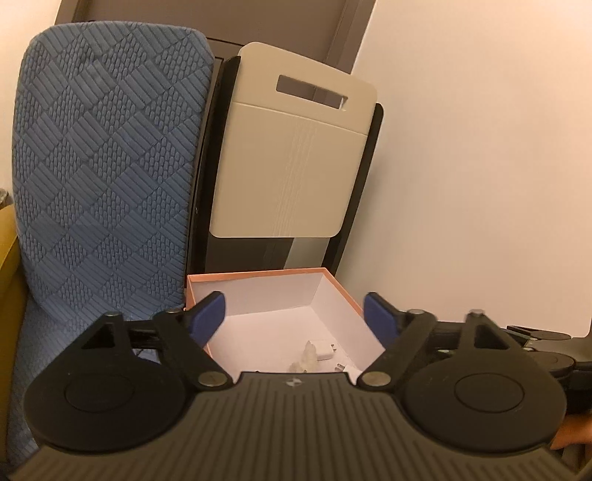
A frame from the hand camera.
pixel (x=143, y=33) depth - 29.0 centimeters
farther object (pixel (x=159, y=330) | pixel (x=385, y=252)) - pixel (x=385, y=252)
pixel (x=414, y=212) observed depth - 61.1 centimeters
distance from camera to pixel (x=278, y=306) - 60.6 centimeters
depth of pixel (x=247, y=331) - 53.5 centimeters
